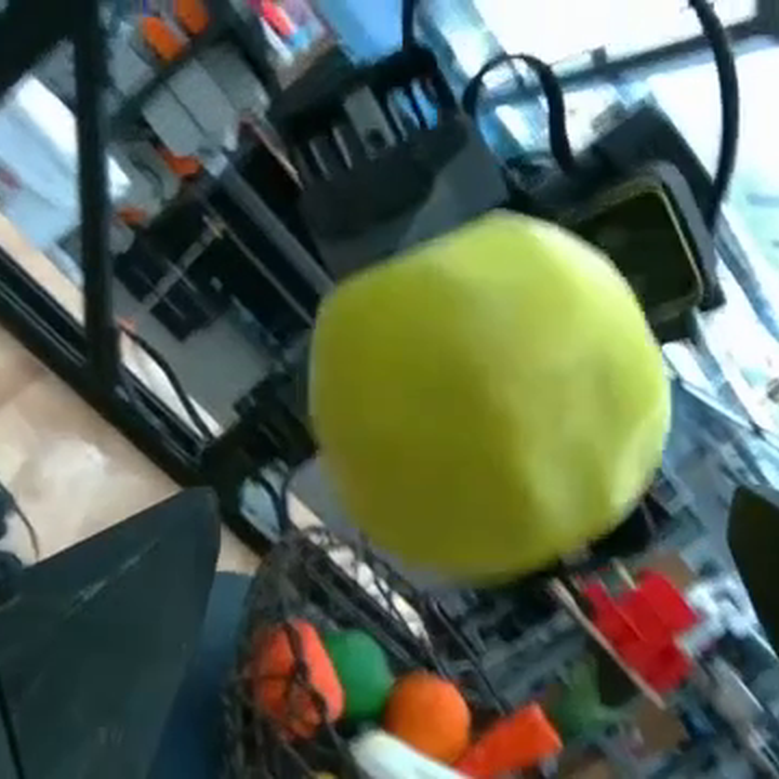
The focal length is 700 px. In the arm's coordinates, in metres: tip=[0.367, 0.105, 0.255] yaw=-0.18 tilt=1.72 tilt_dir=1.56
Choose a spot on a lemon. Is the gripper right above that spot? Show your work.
Lemon: pixel (490, 425)
Spot straight below the gripper: below the picture
Error right in the picture ≈ -0.006 m
Error up in the picture ≈ 0.014 m
Picture right, in the arm's axes = (cos(yaw), sin(yaw)) = (cos(-0.18), sin(-0.18)) = (0.984, -0.179)
Picture up, in the arm's axes = (-sin(yaw), cos(yaw)) = (0.179, 0.984)
Move = error right × picture right + error up × picture up = -0.006 × (0.984, -0.179) + 0.014 × (0.179, 0.984) = (-0.003, 0.015) m
Goal = tip + move = (0.367, 0.105) + (-0.003, 0.015) = (0.364, 0.120) m
Length of the move = √((-0.003)² + 0.015²) = 0.015 m
Lined up (within 0.02 m)? 0.015 < 0.02, so yes
